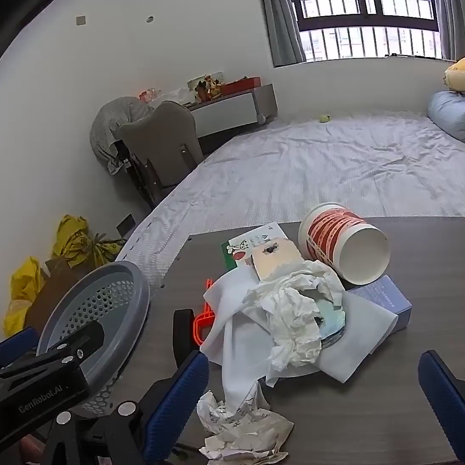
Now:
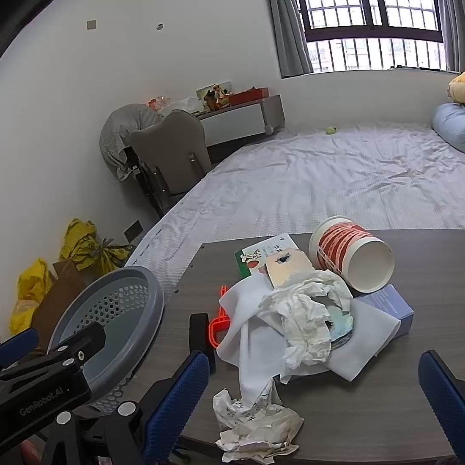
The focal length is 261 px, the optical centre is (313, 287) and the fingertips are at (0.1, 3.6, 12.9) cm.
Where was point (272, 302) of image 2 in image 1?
[257, 297]
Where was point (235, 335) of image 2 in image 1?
[219, 332]
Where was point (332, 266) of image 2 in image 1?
[323, 256]
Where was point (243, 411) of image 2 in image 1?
[227, 417]
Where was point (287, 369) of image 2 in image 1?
[272, 371]
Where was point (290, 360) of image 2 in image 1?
[275, 361]
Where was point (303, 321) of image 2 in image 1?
[290, 318]
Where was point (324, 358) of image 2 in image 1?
[314, 358]
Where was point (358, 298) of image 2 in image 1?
[351, 291]
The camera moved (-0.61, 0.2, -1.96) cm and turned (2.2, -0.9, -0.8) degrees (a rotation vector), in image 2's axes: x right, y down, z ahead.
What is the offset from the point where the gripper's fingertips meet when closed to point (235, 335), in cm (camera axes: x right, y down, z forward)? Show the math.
Match in image 1: (219, 332)
Lens distortion: too large to triangulate
Depth: about 23.1 cm
Right of the camera: about -7.2 cm
Down from the camera: about 4.4 cm
From the fingertips = (right, down, depth) - fingertips = (-7.2, 4.4, 23.1) - (0.1, 3.6, 12.9) = (-7.3, 0.8, 10.2) cm
Between the fingers? no
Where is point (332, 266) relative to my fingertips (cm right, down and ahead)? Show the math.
Match in image 1: (323, 256)
Lens distortion: small
Without the rotation = (323, 256) rotated by (-2.2, 0.9, 0.8) degrees = (327, 266)
Disparity in x = 327 - 332 = -5 px, too small to triangulate
Depth: about 25.7 cm
Right of the camera = (x - centre x) * depth / focal length = (332 - 313) * 25.7 / 261 = 1.9 cm
Down from the camera = (y - centre y) * depth / focal length = (266 - 287) * 25.7 / 261 = -2.1 cm
From the fingertips = (right, down, depth) - fingertips = (1.9, -2.1, 25.7) - (0.1, 3.6, 12.9) = (1.8, -5.7, 12.8) cm
Between the fingers? no
